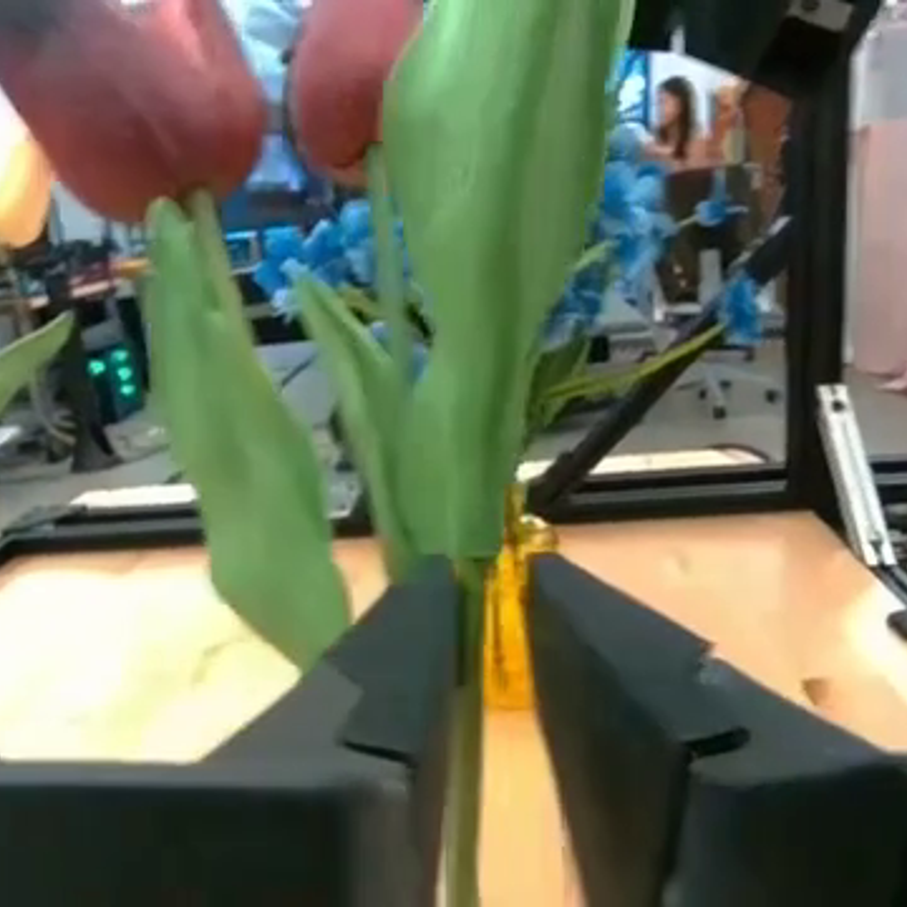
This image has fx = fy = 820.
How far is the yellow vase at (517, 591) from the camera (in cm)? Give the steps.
Real span ≈ 11.2 cm
Endpoints: (501, 709), (528, 515)
Apparent span = √((528 − 501)² + (709 − 515)²) = 196 px
Depth = focal length × real span / apparent span = 820 × 11.2 / 196 = 46.9 cm
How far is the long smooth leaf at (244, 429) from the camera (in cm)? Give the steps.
Real span ≈ 1.9 cm
Endpoints: (175, 451), (291, 415)
Apparent span = √((291 − 175)² + (451 − 415)²) = 121 px
Depth = focal length × real span / apparent span = 820 × 1.9 / 121 = 12.9 cm
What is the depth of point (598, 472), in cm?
80.2
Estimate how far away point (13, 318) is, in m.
4.51
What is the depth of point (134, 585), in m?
0.69
